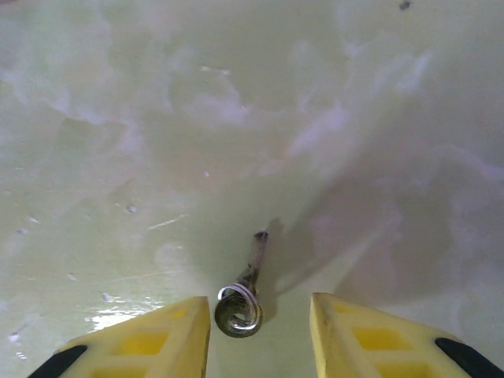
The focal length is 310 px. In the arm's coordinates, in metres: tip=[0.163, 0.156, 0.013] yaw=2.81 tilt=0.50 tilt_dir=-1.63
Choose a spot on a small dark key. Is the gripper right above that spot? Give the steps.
Small dark key: pixel (240, 303)
Where the gripper would land: (259, 309)
Offset right in the picture ≈ -0.005 m
Offset up in the picture ≈ 0.002 m
Picture right, in the arm's axes = (cos(yaw), sin(yaw)) = (cos(2.81), sin(2.81)) = (-0.946, 0.326)
Picture up, in the arm's axes = (-sin(yaw), cos(yaw)) = (-0.326, -0.946)
Move = offset right × picture right + offset up × picture up = -0.005 × (-0.946, 0.326) + 0.002 × (-0.326, -0.946) = (0.004, -0.004) m
Goal = tip + move = (0.163, 0.156) + (0.004, -0.004) = (0.167, 0.152) m
Distance to move = √(0.004² + (-0.004)²) = 0.006 m
Lined up (within 0.02 m)? 0.006 < 0.02, so yes
